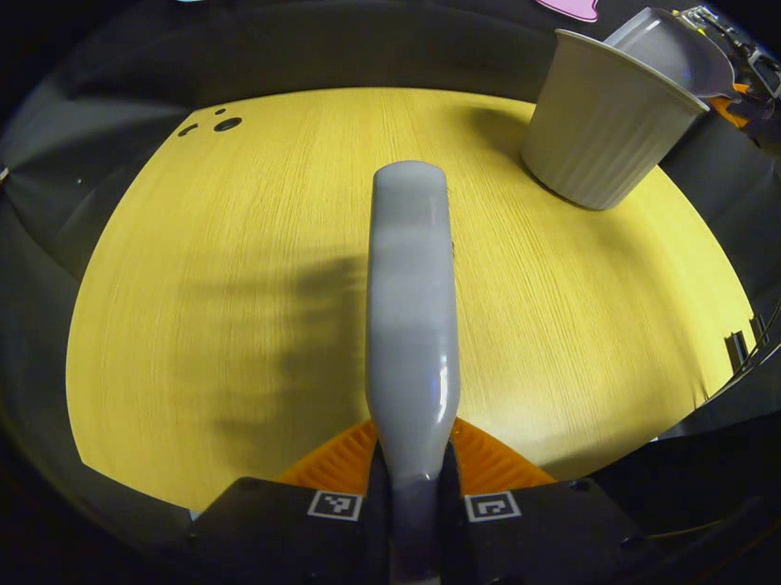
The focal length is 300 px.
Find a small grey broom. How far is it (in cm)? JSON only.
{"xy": [414, 296], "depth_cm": 11.2}
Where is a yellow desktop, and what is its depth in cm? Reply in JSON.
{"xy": [210, 315], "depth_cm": 23.9}
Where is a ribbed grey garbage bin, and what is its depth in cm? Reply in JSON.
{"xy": [604, 124], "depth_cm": 24.4}
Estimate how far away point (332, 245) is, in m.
0.293
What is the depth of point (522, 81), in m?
0.477
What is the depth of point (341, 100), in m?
0.459
